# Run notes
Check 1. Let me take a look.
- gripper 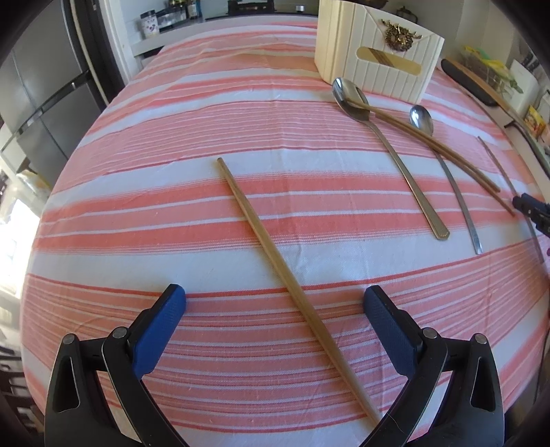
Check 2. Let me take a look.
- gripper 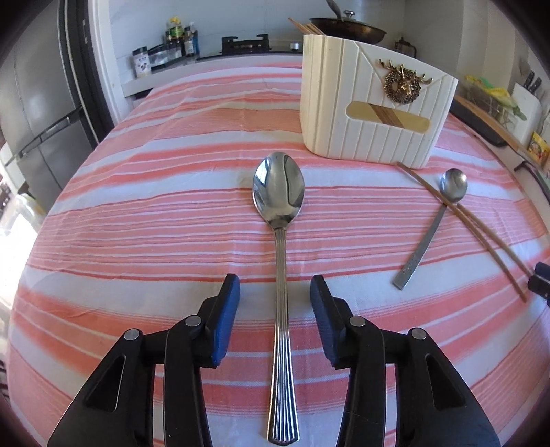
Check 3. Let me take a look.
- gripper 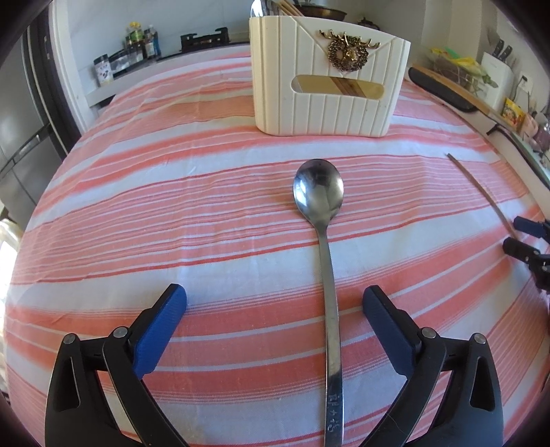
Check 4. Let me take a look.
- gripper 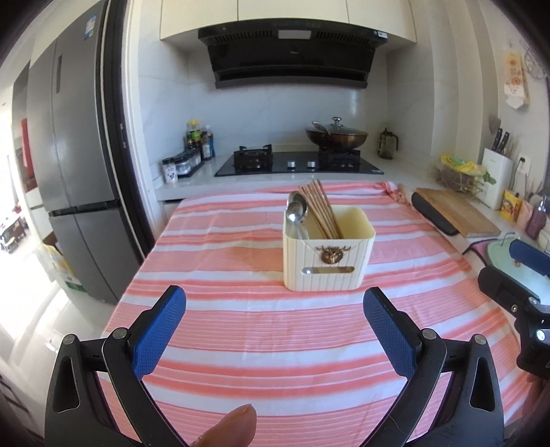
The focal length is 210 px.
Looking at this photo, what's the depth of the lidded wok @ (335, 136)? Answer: 33.7 in
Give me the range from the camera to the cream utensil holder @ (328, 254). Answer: 13.7 in
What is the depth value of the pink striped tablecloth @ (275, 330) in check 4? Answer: 13.0 in
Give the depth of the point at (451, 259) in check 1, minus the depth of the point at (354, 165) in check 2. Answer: -3.3 in
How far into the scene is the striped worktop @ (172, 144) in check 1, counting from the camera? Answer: 6.7 in
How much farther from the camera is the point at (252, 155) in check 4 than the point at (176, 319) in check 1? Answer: 35.6 in
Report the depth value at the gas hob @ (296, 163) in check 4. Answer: 38.4 in
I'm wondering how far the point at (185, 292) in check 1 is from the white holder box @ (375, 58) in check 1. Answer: 12.2 in
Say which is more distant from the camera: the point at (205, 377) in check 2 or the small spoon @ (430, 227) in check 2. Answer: the small spoon @ (430, 227) in check 2
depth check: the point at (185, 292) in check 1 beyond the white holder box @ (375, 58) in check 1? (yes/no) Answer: no
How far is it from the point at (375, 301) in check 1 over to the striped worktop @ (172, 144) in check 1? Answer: 7.9 in
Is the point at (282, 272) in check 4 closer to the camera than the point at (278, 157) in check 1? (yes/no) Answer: no
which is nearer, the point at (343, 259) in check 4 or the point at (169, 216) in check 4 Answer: the point at (343, 259) in check 4
